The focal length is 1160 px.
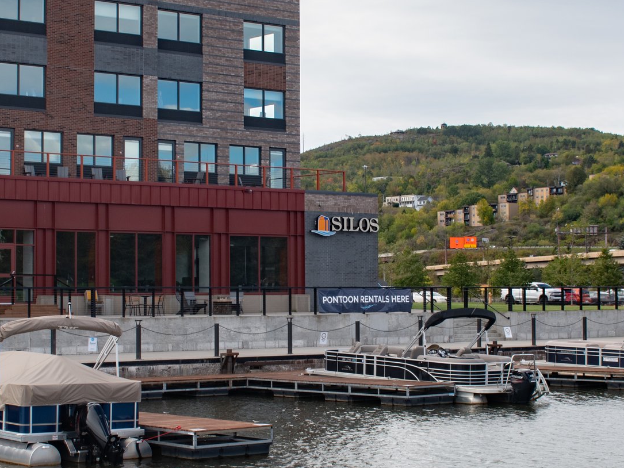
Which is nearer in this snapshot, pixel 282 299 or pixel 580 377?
pixel 580 377

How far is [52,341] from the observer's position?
122ft

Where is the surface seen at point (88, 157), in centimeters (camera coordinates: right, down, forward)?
(-988, -338, 5114)

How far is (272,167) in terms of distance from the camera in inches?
2167

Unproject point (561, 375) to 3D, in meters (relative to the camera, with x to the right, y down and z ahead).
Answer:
(8.61, 4.87, 40.04)

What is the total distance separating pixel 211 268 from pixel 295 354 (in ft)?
38.3

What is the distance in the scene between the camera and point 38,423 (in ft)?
78.9

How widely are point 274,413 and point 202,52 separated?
87.3 ft

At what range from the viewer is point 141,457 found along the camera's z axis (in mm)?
24655

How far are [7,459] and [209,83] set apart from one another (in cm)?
3338

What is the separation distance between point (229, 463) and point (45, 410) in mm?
3980

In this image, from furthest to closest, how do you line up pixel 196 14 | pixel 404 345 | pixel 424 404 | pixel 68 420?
pixel 196 14 > pixel 404 345 > pixel 424 404 > pixel 68 420

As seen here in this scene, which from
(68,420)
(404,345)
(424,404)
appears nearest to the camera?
(68,420)

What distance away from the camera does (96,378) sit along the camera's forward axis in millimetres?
24225

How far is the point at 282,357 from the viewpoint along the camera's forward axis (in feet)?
130

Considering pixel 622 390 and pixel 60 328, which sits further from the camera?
pixel 622 390

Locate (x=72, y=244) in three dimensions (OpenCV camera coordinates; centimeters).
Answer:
(-987, 41, 4770)

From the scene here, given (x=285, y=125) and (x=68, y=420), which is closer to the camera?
(x=68, y=420)

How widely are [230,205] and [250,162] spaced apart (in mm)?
4864

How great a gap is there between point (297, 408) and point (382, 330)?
12276mm

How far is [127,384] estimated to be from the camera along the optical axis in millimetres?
24510

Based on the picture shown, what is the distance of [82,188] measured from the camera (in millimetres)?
47739

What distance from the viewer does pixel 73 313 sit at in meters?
45.0
